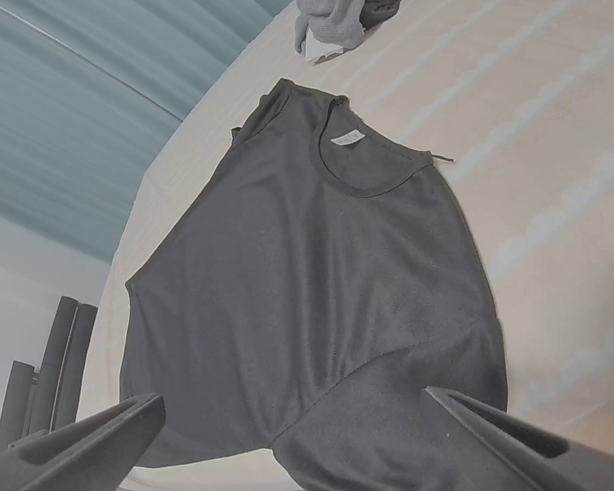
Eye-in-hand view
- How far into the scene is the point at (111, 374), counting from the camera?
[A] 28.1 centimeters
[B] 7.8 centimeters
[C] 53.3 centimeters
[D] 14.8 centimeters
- [C] 53.3 centimeters
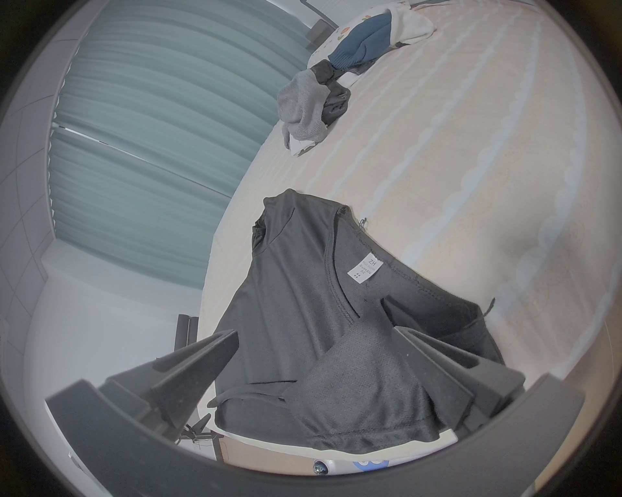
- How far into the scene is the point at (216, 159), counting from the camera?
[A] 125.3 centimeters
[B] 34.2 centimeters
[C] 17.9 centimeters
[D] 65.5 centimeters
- [A] 125.3 centimeters
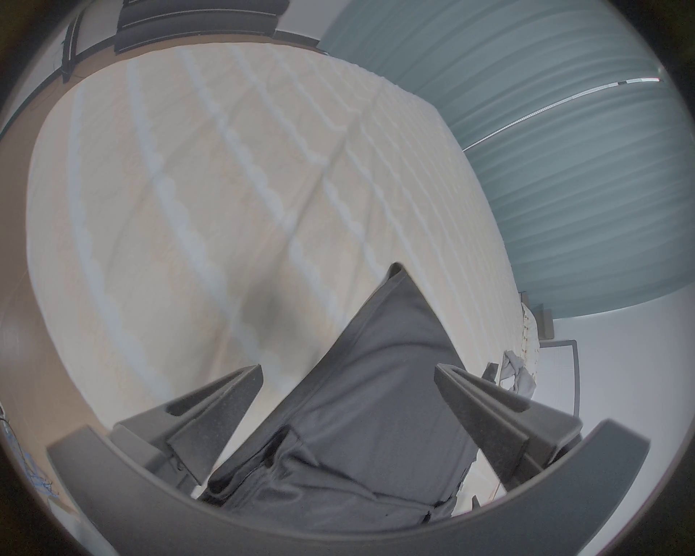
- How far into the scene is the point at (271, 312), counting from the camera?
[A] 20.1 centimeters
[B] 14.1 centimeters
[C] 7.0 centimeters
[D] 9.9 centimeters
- [B] 14.1 centimeters
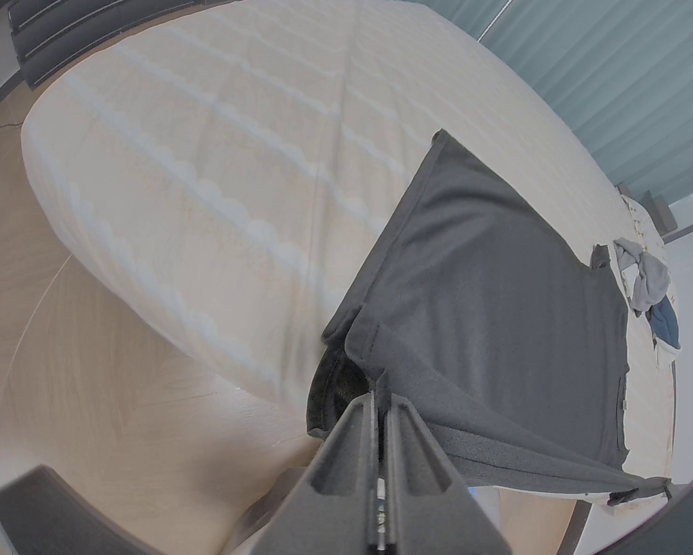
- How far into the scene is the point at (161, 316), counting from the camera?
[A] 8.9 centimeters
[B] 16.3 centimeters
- [B] 16.3 centimeters
